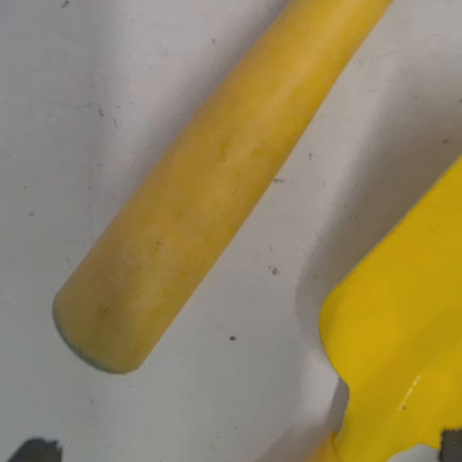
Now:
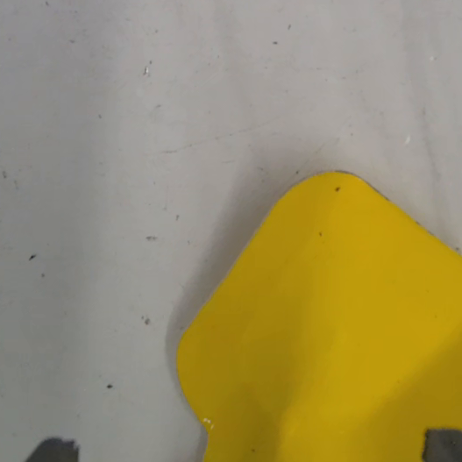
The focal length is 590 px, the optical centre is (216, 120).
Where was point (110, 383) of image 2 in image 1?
[230, 336]
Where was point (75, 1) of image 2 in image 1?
out of view
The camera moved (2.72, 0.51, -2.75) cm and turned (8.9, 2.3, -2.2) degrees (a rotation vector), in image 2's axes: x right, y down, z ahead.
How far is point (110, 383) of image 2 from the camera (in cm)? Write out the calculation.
In image 1: (230, 336)
Lens distortion: small, but non-square pixels can throw off triangulation
Estimated depth ≈ 17.8 cm
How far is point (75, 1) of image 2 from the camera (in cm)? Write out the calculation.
In image 1: out of view, so can't triangulate
Estimated depth ≈ 16.7 cm
